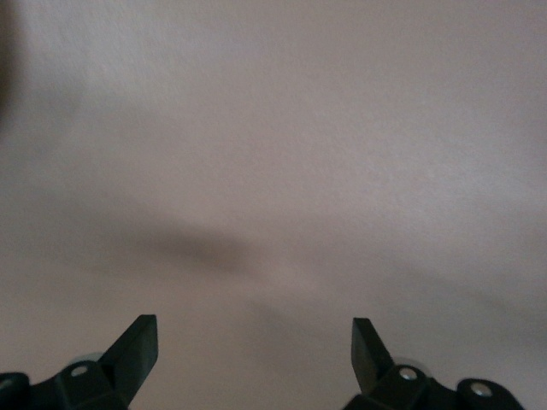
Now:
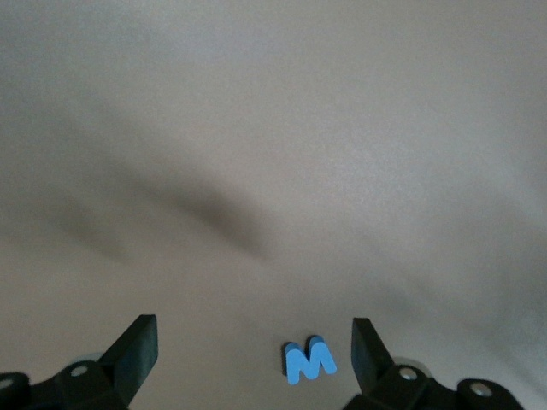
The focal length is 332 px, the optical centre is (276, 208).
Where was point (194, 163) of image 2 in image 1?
[273, 264]
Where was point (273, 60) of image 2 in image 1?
[318, 161]
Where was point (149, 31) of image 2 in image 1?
[212, 172]
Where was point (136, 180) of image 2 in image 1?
[229, 292]
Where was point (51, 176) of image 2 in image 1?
[161, 308]
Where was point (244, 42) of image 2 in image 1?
[289, 155]
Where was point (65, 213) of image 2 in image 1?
[178, 335]
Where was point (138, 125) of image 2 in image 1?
[220, 247]
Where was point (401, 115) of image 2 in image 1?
[438, 170]
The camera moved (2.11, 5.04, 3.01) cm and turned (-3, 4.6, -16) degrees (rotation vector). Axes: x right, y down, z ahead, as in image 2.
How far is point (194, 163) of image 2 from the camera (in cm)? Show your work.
Same point in image 1: (273, 264)
Lens distortion: small
Corrected for the turn = (273, 264) rotated by (3, -4.6, 16) degrees = (234, 240)
Disparity in y = 240 − 163 = 77 px
Pixels from centre = 240 − 208 = 32 px
Depth = (focal length × move down − pixels from centre × move ahead) ÷ disparity = (332 × 5.04 − 32 × 3.01) ÷ 77 = (1673.28 − 96.32) ÷ 77 = 1576.96 ÷ 77 = 20.5 cm
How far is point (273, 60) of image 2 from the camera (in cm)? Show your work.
Same point in image 1: (318, 161)
Lens distortion: small
Corrected for the turn = (318, 161) rotated by (3, -4.6, 16) degrees = (305, 154)
Disparity in y = 154 − 60 = 94 px
Pixels from centre = 154 − 208 = -54 px
Depth = (focal length × move down − pixels from centre × move ahead) ÷ disparity = (332 × 5.04 − (-54) × 3.01) ÷ 94 = (1673.28 − (-162.54)) ÷ 94 = 1835.82 ÷ 94 = 19.5 cm
